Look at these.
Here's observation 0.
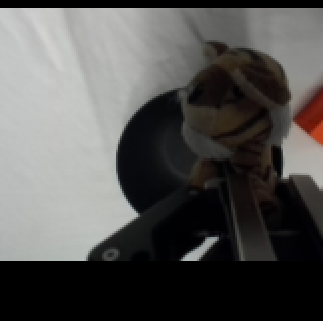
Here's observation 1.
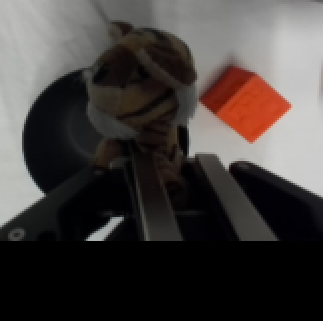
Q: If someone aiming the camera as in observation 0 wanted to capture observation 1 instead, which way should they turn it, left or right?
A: right
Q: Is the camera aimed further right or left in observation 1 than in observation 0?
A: right
